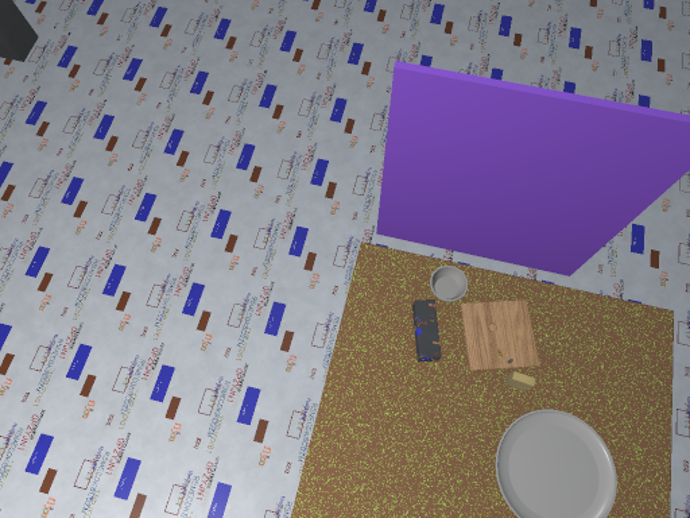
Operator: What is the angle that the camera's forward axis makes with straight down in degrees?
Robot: 22
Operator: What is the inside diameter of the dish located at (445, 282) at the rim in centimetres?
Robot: 7.8
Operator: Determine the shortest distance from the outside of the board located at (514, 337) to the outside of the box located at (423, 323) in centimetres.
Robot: 6.5
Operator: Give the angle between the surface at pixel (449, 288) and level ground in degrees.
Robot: 1
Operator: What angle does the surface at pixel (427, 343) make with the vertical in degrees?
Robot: 90
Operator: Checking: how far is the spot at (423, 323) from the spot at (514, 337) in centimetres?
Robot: 20.7
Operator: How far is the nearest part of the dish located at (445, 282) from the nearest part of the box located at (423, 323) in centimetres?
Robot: 1.1
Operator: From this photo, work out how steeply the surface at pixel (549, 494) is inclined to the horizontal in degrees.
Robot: 0
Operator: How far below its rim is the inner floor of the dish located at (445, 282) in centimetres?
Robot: 3.3
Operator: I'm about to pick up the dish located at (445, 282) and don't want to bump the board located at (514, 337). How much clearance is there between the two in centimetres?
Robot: 1.3
